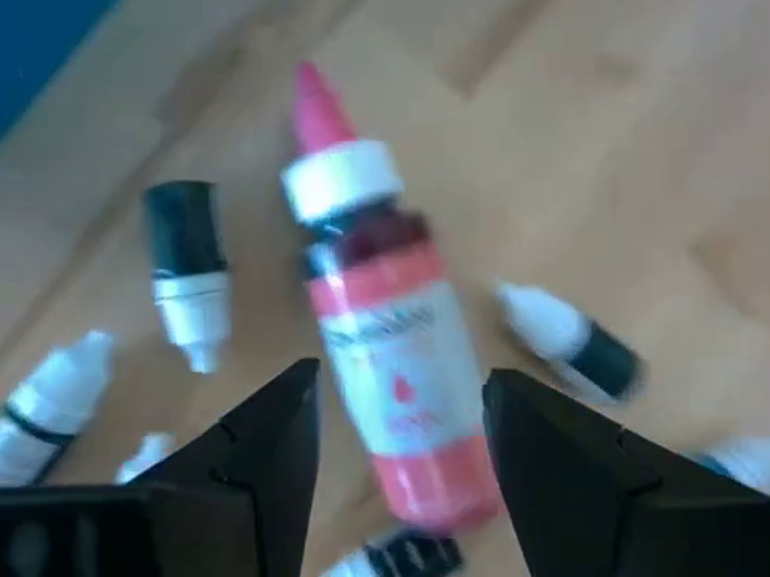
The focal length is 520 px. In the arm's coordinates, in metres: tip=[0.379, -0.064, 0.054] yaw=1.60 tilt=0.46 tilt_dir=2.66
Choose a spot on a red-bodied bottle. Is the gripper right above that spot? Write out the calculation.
Red-bodied bottle: at (380, 321)
Going straight down, the gripper lands at: (373, 370)
Offset right in the image ≈ 0.002 m
Offset up in the image ≈ 0.013 m
Image right, in the arm's axes = (cos(yaw), sin(yaw)) = (cos(1.60), sin(1.60)) = (-0.029, 1.000)
Image up, in the arm's axes = (-sin(yaw), cos(yaw)) = (-1.000, -0.029)
Move = offset right × image right + offset up × image up = 0.002 × (-0.029, 1.000) + 0.013 × (-1.000, -0.029) = (-0.013, 0.002) m
Goal = tip + move = (0.379, -0.064) + (-0.013, 0.002) = (0.366, -0.062) m
Distance to move = √((-0.013)² + 0.002²) = 0.013 m
Lined up (within 0.02 m)? 0.013 < 0.02, so yes
